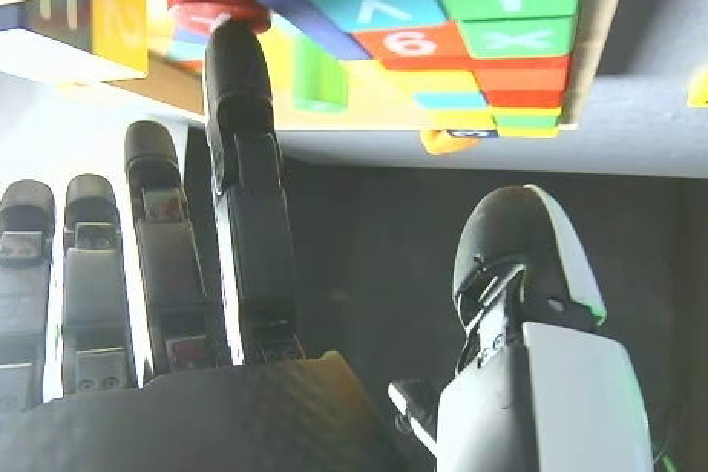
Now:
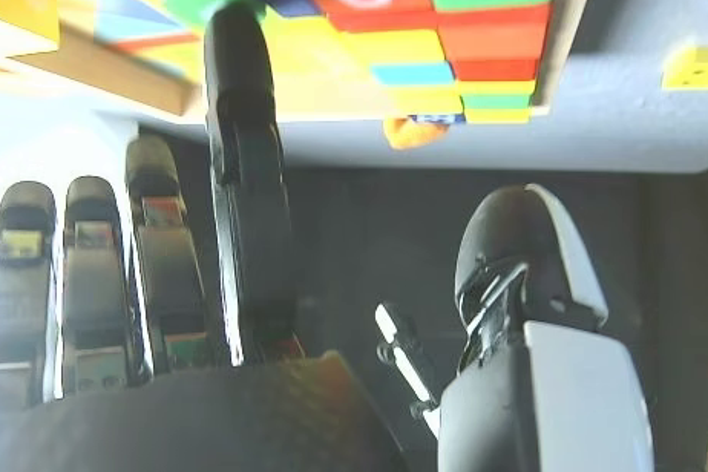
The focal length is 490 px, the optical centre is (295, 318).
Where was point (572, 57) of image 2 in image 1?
[599, 79]
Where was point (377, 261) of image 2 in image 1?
[409, 259]
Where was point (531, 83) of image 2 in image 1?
[556, 109]
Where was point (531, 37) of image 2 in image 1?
[554, 77]
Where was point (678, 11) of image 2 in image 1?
[697, 42]
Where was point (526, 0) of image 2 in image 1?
[548, 53]
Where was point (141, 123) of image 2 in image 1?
[191, 126]
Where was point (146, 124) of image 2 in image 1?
[195, 128]
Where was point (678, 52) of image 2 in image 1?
[701, 75]
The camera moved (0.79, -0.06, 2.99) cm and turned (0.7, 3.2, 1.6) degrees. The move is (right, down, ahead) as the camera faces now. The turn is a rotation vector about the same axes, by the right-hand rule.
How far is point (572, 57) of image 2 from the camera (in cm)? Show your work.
In image 1: (599, 79)
Lens distortion: too large to triangulate
Depth by eye ~ 25.4 cm
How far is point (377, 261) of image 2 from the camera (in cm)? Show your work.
In image 1: (409, 259)
Lens distortion: small
Without the rotation = (409, 259) rotated by (-0.7, -3.2, -1.6) degrees = (379, 263)
Disparity in x = 379 - 377 = 2 px, too small to triangulate
Depth by eye ~ 76.7 cm
